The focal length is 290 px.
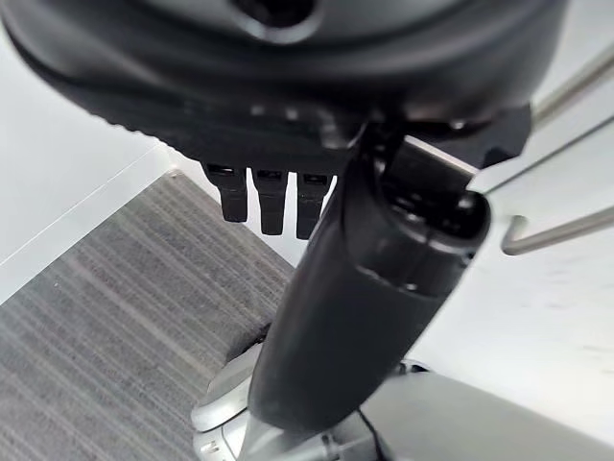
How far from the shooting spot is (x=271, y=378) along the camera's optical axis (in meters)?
0.089

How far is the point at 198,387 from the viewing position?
0.596 m

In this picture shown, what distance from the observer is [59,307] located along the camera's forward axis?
57.5 centimetres

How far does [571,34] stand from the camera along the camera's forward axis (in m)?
0.101

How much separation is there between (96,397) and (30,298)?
23.3 cm

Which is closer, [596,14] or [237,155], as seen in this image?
[237,155]

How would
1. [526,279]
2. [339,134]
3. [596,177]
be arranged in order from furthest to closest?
[526,279] → [596,177] → [339,134]

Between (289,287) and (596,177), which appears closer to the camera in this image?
(289,287)

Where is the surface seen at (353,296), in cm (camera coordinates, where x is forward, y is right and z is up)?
(6.1, 0.7, -1.1)

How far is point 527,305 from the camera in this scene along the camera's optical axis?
0.835 ft

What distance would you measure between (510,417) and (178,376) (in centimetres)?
60.5

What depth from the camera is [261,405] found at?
99 mm

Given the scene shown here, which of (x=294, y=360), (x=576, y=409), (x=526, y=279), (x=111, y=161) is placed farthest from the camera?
(x=111, y=161)

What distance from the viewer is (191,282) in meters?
0.641

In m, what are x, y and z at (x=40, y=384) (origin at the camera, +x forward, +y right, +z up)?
(0.538, -0.521, -0.264)

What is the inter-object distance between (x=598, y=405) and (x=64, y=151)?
75.4 cm

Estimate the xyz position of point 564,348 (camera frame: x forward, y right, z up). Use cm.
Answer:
(26.8, 22.5, -9.7)

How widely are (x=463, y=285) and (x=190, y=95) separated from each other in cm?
30.8

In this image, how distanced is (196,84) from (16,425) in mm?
790

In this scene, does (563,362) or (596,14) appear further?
(563,362)

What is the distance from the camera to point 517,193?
173 mm

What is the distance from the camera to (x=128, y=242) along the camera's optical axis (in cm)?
63.1

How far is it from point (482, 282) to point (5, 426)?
81.4cm
